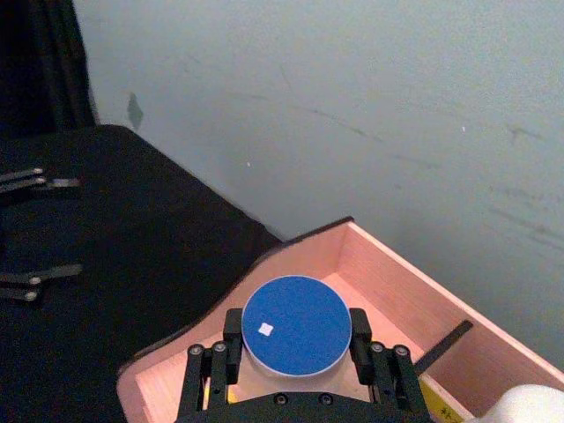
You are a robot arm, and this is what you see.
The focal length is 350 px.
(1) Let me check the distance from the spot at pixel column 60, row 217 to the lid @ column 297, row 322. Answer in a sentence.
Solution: The spot at pixel column 60, row 217 and the lid @ column 297, row 322 are 43.3 centimeters apart.
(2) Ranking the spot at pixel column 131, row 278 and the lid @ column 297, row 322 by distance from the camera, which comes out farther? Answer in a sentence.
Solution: Measured from the camera, the farther of the spot at pixel column 131, row 278 and the lid @ column 297, row 322 is the spot at pixel column 131, row 278.
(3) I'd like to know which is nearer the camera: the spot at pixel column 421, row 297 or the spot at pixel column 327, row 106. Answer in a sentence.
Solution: Of the spot at pixel column 421, row 297 and the spot at pixel column 327, row 106, the shallower in depth is the spot at pixel column 421, row 297.
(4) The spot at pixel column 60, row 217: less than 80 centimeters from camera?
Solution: Yes.
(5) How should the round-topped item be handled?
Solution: Grip it evenly from both sides and lift it straight up so it clears the sides of the box.
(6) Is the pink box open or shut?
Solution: Open at the top.
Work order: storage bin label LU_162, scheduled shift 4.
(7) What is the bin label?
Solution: LU_162
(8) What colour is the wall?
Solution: The wall is a pale blue-grey.
